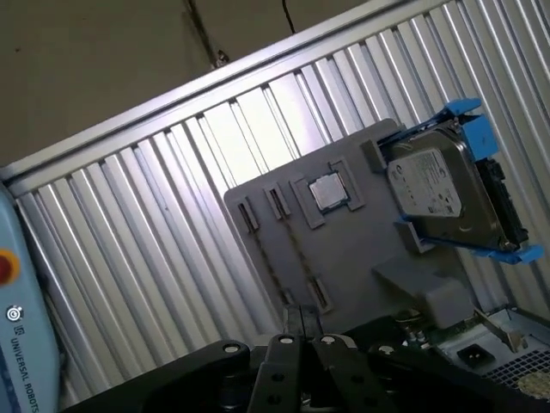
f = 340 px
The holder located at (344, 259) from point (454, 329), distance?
12.3 cm.
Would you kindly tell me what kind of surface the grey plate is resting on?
It is resting on a silver metal surface with long parallel grooves.
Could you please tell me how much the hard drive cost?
I'm sorry, but I can't tell its price from a photo.
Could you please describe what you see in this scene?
A grey plate with raised holders sits on a ribbed metal surface, carrying a small square chip, some thin strips and a hard drive in a blue bracket. A black gripper reaches in from the bottom edge, near part of an open metal case with electronics. On the left is a light blue device with a red button and the words "Universal Robots".
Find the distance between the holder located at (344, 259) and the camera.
37.4 cm.
